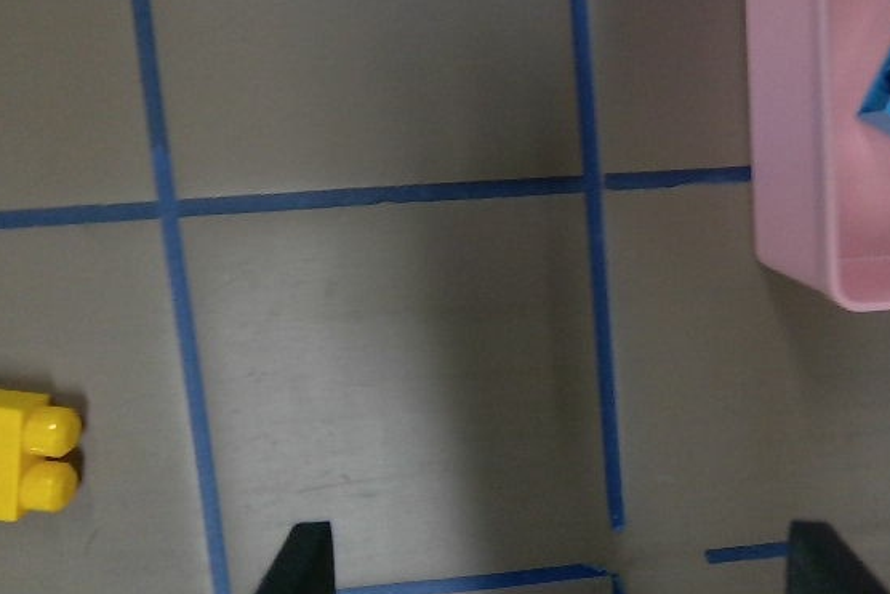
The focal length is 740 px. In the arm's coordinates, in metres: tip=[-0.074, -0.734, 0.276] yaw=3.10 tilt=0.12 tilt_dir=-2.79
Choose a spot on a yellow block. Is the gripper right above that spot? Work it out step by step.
Yellow block: pixel (28, 457)
Where the gripper would land: (481, 331)
Error right in the image: about -0.247 m
Error up in the image: about -0.056 m
Image right, in the arm's axes = (cos(yaw), sin(yaw)) = (cos(3.10), sin(3.10)) = (-0.999, 0.042)
Image up, in the arm's axes = (-sin(yaw), cos(yaw)) = (-0.042, -0.999)
Move = error right * image right + error up * image up = -0.247 * (-0.999, 0.042) + (-0.056) * (-0.042, -0.999) = (0.249, 0.046) m
New position = tip + move = (-0.074, -0.734) + (0.249, 0.046) = (0.175, -0.688) m
Distance to move = sqrt(0.249^2 + 0.046^2) = 0.253 m
Lined up (within 0.02 m)? 0.253 >= 0.02, so no
